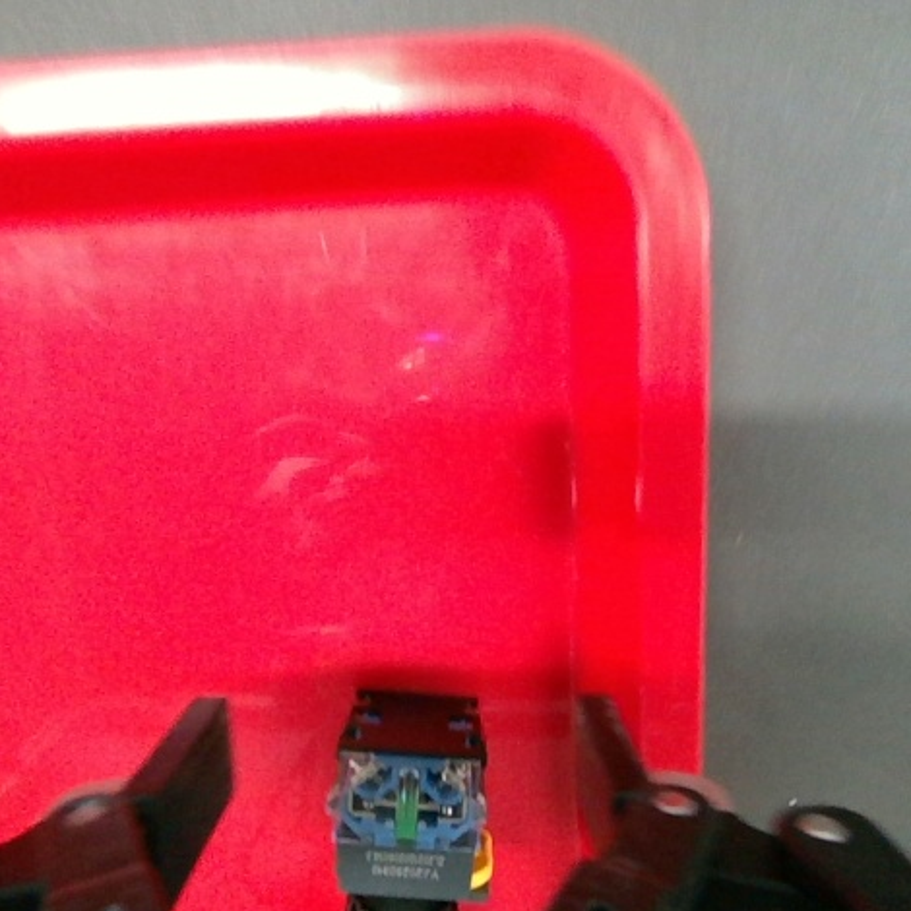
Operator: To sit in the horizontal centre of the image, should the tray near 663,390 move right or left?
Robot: left
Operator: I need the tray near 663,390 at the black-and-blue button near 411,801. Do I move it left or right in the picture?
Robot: left
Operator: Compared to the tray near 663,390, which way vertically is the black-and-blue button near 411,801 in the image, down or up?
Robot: down
